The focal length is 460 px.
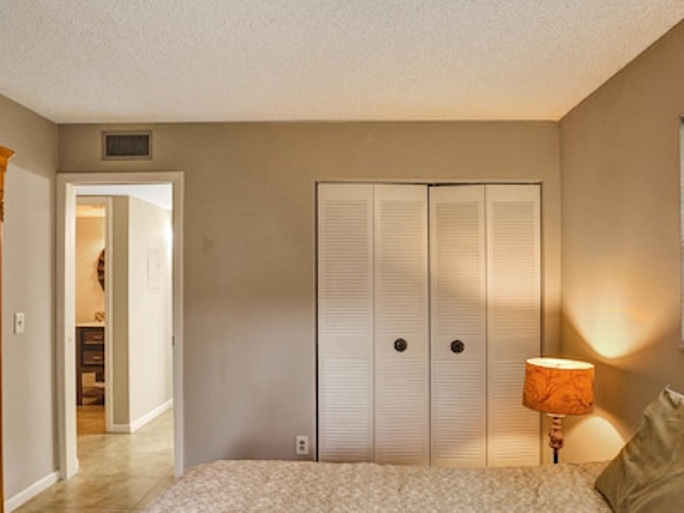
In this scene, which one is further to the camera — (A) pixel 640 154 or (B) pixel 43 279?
(B) pixel 43 279

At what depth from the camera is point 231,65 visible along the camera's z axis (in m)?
2.37

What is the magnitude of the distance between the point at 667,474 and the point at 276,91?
97.5 inches

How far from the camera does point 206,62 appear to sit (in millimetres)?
2336

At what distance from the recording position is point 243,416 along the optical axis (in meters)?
3.02

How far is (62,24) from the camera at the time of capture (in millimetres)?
2028

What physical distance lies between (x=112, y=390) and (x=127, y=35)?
3431 millimetres

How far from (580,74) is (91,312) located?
18.2 ft

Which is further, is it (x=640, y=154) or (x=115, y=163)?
(x=115, y=163)

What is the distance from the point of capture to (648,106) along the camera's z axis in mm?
2103

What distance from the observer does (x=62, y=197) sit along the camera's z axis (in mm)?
3205

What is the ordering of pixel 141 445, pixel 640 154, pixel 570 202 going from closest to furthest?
pixel 640 154 < pixel 570 202 < pixel 141 445

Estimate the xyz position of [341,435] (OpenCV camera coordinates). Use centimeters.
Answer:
(0, 119, 298)

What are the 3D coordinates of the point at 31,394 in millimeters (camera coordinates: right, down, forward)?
(-1933, 868, 2900)

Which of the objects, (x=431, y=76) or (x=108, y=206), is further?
(x=108, y=206)

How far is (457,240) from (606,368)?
1.16 meters

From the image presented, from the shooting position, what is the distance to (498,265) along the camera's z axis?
303cm

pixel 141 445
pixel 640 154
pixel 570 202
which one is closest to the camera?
pixel 640 154

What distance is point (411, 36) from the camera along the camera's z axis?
207 cm

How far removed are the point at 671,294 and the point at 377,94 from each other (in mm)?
1809

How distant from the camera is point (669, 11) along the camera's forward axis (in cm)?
186

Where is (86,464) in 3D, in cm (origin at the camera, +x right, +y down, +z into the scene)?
(-193, 158, 347)

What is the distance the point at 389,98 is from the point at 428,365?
170 centimetres
